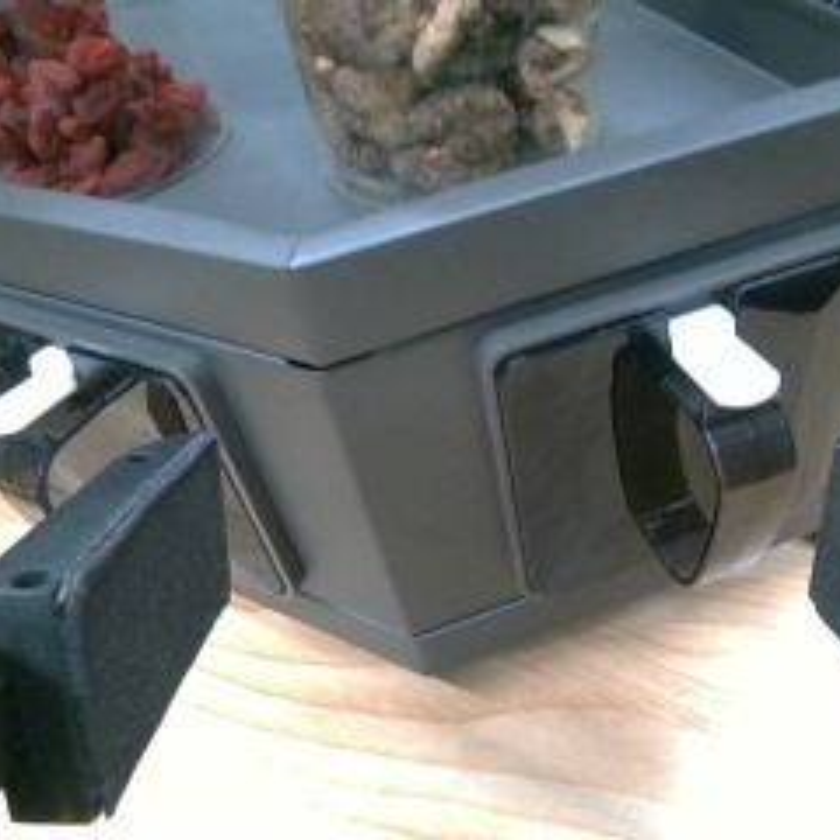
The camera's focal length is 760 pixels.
Prompt: What is the maximum extent of the dispenser levers? A rough figure will do.
Response: 23 mm

Prompt: Please work out how wide the dispenser levers is. A rough figure will do.
Response: 12 mm

